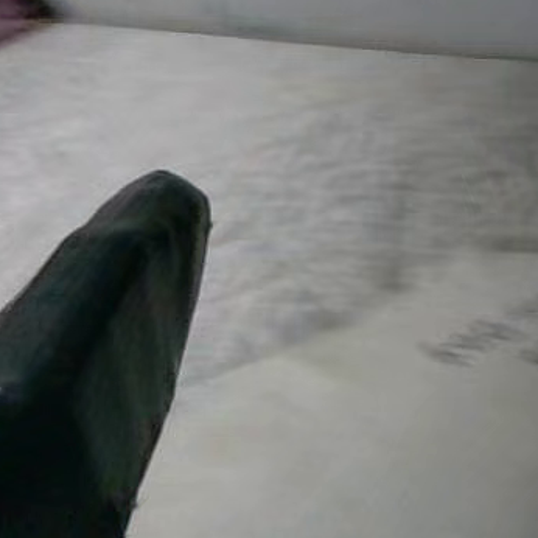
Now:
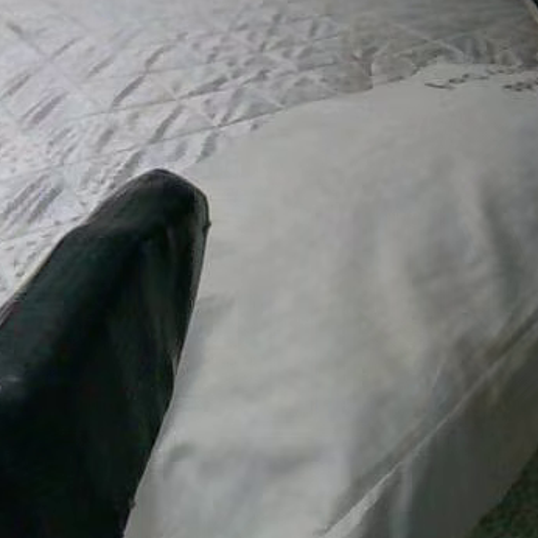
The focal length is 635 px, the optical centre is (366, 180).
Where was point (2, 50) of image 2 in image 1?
[22, 185]
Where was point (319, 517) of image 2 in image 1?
out of view
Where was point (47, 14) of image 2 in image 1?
[79, 132]
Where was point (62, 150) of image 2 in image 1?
hidden
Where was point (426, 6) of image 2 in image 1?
[485, 106]
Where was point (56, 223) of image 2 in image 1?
hidden
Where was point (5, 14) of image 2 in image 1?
[38, 133]
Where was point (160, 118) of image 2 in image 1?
hidden
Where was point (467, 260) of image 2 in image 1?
out of view
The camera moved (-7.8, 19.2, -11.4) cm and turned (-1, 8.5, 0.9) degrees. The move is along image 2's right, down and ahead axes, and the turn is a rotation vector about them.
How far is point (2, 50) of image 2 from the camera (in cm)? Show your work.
In image 1: (22, 185)
Lens distortion: small
Without the rotation = (22, 185) rotated by (1, -8.5, -0.9) degrees = (-111, 181)
Parallax in y = 181 - 50 = 131 px
Pixels from centre = 181 - 180 = 1 px
Depth = (focal length · move down - pixels from centre · move ahead) / parallax = (635 · 19.2 - 1 · (-11.4)) / 131 = (12192 - (-11.4)) / 131 = 12203.4 / 131 = 93.2 cm
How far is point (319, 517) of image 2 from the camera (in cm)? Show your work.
In image 1: out of view, so can't triangulate
Estimated depth ≈ 25.4 cm
